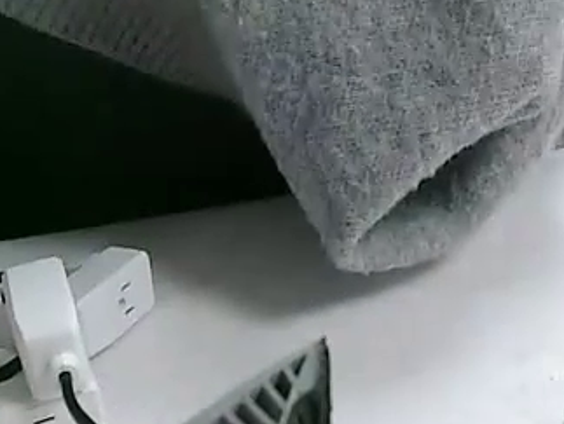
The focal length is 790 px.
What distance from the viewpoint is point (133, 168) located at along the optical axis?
18.18 inches

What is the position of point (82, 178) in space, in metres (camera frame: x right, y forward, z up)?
(-0.111, 0.462, 0.019)

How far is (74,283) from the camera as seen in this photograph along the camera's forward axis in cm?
33.5

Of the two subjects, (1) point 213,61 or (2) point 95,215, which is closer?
(1) point 213,61

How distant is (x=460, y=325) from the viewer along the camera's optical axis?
0.347 meters

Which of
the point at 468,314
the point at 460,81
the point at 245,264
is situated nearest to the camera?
the point at 460,81

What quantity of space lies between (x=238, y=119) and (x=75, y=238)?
4.24 inches

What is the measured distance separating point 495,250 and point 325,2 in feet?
0.539

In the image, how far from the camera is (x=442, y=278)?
38.1cm

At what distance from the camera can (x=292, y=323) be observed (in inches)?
13.97

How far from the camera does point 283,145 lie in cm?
33.0

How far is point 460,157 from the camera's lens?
1.200 ft

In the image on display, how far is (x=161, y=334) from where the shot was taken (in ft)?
1.159

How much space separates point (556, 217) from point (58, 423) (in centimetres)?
28.0

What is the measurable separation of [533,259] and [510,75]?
115 mm

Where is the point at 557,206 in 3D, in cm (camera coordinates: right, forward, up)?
(15.8, 43.9, 0.3)

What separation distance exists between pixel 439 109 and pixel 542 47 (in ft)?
0.173

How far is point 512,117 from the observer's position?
1.100ft

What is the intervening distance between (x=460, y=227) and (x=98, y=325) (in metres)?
0.167

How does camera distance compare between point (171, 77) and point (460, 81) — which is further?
point (171, 77)

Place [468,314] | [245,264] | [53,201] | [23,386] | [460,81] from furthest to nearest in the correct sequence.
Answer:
[53,201], [245,264], [468,314], [460,81], [23,386]

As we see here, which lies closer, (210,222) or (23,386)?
(23,386)

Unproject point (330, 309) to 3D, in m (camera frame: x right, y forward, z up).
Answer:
(0.022, 0.363, -0.045)
